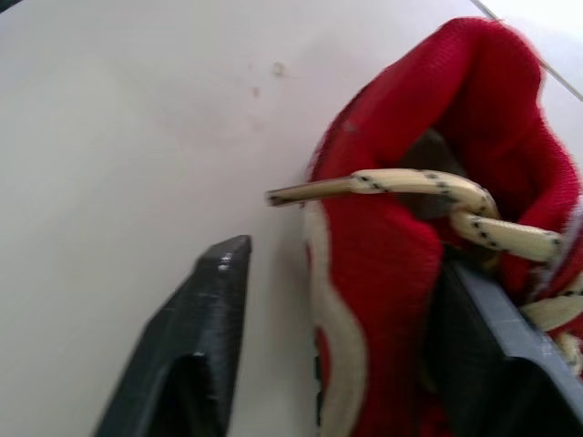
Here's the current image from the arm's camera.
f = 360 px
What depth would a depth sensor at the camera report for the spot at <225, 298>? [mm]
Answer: 70
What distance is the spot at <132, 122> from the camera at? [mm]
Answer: 114
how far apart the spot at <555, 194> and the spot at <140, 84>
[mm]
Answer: 120
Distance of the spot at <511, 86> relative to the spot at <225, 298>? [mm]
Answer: 80
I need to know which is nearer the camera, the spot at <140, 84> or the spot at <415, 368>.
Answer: spot at <415, 368>
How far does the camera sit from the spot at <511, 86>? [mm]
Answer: 82
